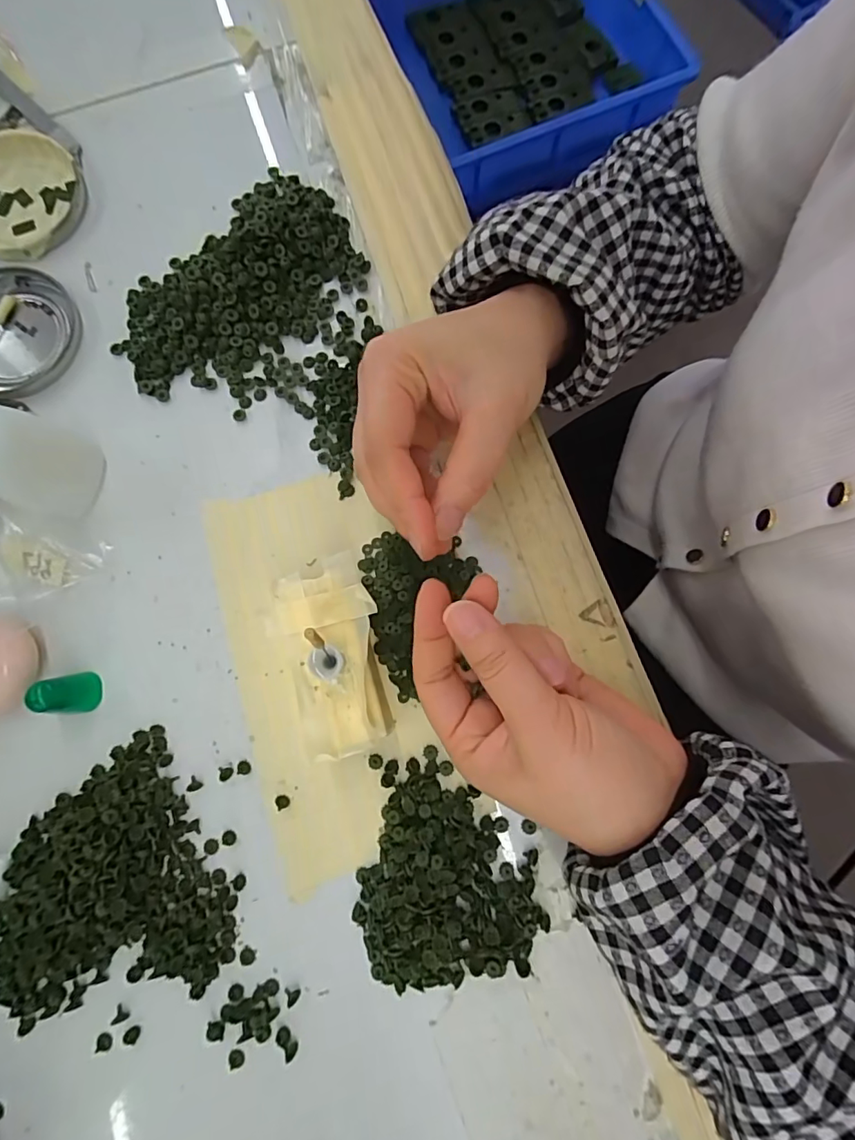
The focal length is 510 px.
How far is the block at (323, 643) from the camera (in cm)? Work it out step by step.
Edge pixels: (306, 566), (369, 752)
True size ≈ 9.3 cm
Apparent size = √((369 - 306)² + (752 - 566)²) = 196 px
Depth = focal length · true size / apparent size = 510 · 9.3 / 196 = 24.2 cm
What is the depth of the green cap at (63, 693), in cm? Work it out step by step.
Edge pixels: (24, 700), (103, 690)
True size ≈ 3.9 cm
Apparent size = √((103 - 24)² + (700 - 690)²) = 80 px
Depth = focal length · true size / apparent size = 510 · 3.9 / 80 = 24.9 cm
